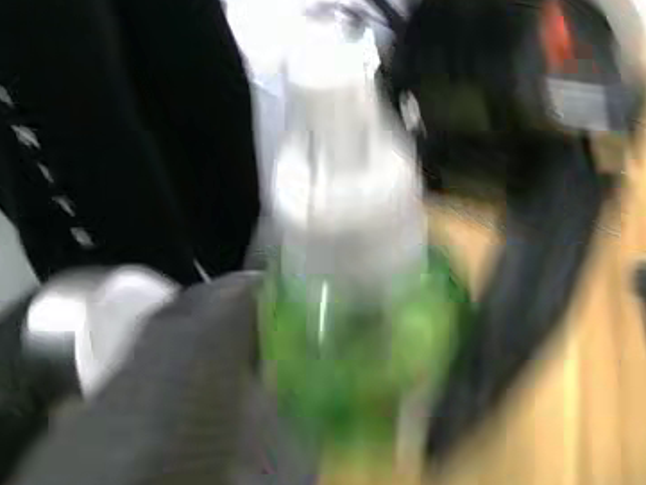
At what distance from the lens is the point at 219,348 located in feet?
0.282

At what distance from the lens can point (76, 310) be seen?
0.375 metres

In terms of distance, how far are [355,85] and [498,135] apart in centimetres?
4.1

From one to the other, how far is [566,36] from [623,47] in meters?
0.013

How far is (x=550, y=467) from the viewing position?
29.7 centimetres

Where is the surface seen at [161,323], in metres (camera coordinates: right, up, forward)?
(-0.020, -0.010, 0.089)

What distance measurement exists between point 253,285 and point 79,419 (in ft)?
0.117

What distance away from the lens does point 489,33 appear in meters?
0.133

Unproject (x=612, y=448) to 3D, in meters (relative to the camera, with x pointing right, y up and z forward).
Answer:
(0.126, -0.090, 0.294)

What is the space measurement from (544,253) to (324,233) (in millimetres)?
45

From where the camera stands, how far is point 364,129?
0.380ft

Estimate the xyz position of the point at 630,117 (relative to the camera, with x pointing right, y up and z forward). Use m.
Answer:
(0.061, 0.024, 0.131)

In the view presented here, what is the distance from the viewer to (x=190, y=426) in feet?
0.246

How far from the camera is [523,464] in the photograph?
0.302m

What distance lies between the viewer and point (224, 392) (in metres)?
0.087

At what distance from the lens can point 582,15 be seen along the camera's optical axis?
13.6 cm

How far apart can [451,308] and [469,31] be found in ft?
0.182

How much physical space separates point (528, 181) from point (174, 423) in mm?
92
